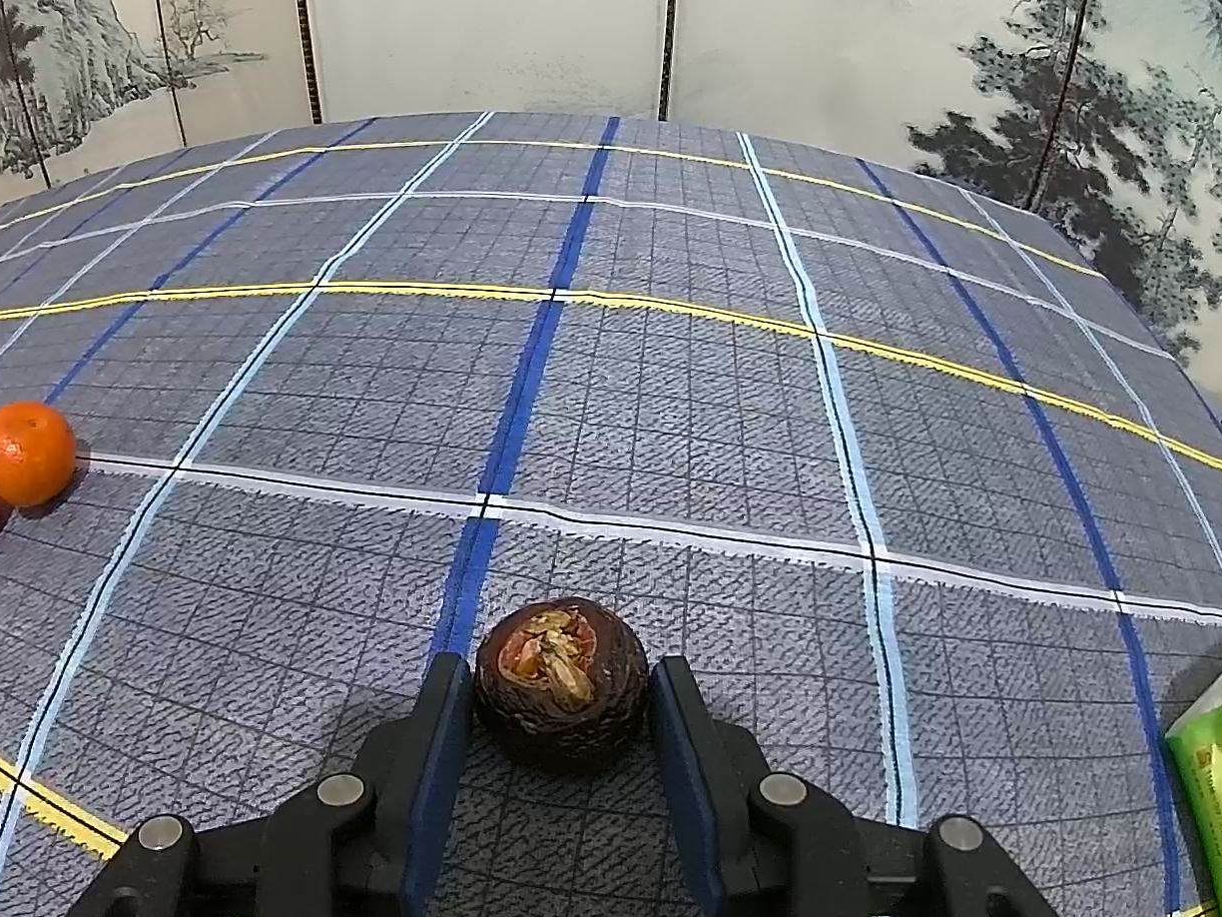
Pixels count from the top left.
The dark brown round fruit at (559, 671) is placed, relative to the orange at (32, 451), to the right in this shot.
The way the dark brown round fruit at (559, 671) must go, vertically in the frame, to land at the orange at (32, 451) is up.
